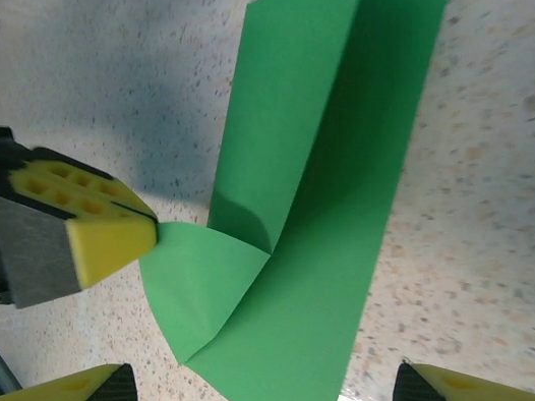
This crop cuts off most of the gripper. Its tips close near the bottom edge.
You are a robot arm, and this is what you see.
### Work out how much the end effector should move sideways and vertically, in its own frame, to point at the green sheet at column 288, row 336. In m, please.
Move the gripper 0.011 m right and 0.047 m down.

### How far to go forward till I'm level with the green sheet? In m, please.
Around 0.072 m to go.

